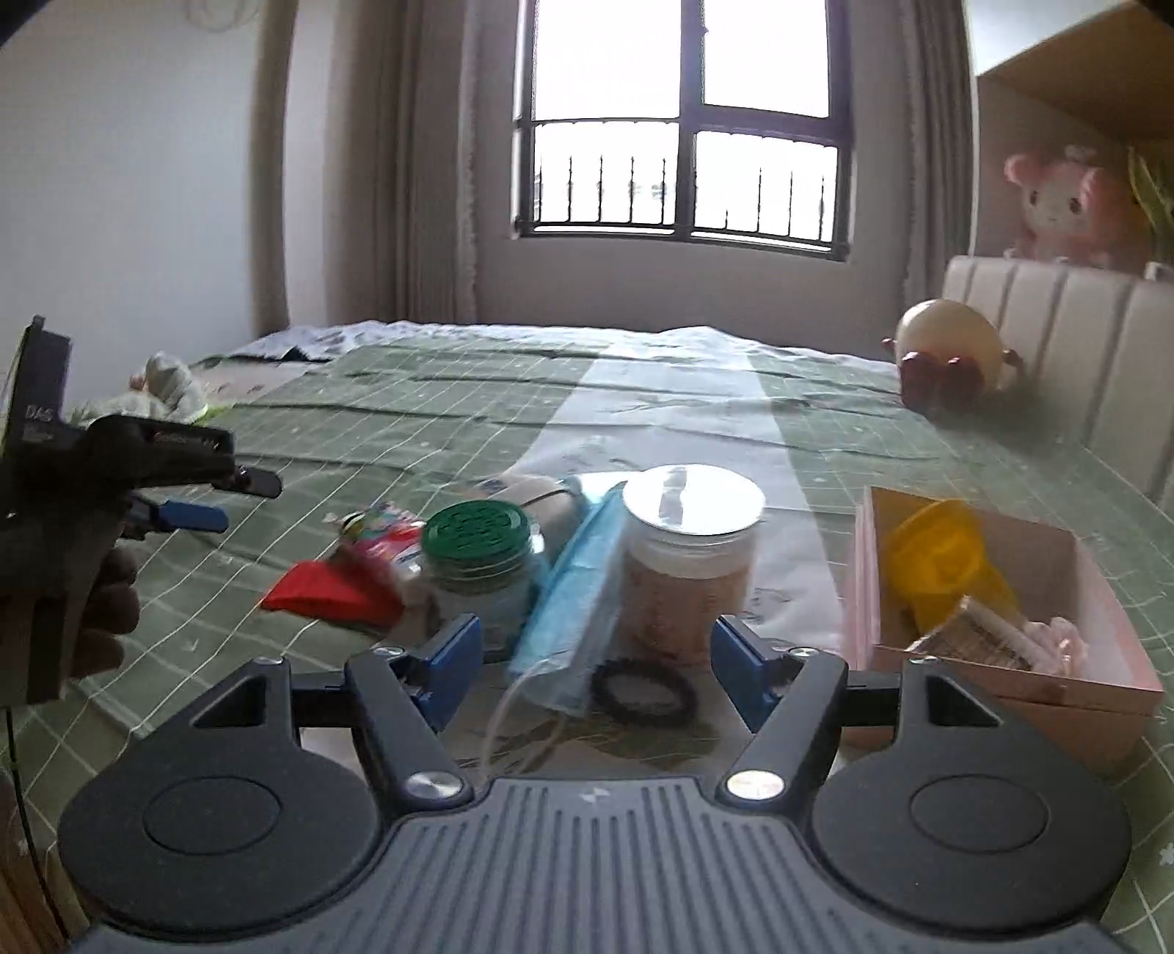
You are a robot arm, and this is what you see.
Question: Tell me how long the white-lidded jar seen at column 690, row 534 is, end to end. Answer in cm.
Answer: 10.9 centimetres.

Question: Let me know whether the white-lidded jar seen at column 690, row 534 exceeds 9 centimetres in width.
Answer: No

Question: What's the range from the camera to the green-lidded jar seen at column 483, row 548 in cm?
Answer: The camera is 27.9 centimetres from the green-lidded jar seen at column 483, row 548.

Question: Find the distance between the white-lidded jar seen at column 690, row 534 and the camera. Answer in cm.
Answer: 25.9 centimetres from the camera.

